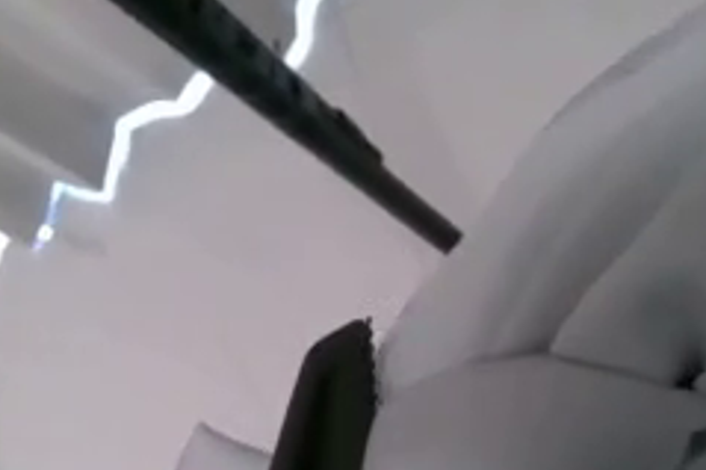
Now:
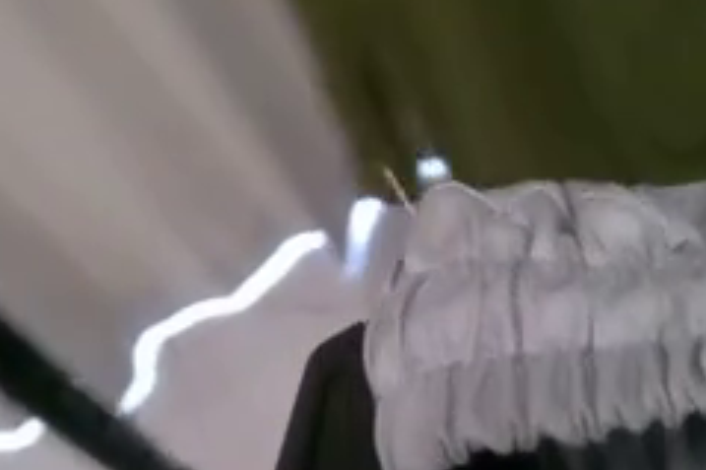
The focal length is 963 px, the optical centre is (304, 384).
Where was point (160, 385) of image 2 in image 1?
[324, 44]
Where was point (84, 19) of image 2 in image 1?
out of view
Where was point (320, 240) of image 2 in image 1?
out of view
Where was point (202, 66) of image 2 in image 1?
out of view
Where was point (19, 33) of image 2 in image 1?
out of view
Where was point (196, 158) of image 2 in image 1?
out of view
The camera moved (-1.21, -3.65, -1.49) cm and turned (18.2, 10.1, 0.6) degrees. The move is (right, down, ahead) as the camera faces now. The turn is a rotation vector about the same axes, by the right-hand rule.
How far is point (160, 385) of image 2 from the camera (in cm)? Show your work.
Match in image 1: (324, 44)
Lens distortion: small
With the camera's turn undone = (324, 44) rotated by (-18.2, -10.1, -0.6) degrees = (154, 362)
Parallax in y = 362 - 385 = -23 px
Pixels from centre = 362 - 384 = -22 px
Depth = (focal length · move down - pixels from centre · move ahead) / parallax = (963 · (-3.65) - (-22) · (-1.49)) / (-23) = (-3514.95 - 32.78) / (-23) = -3547.73 / (-23) = 154.2 cm
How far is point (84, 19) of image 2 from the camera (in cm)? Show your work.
Match in image 1: out of view, so can't triangulate
Depth ≈ 113.9 cm
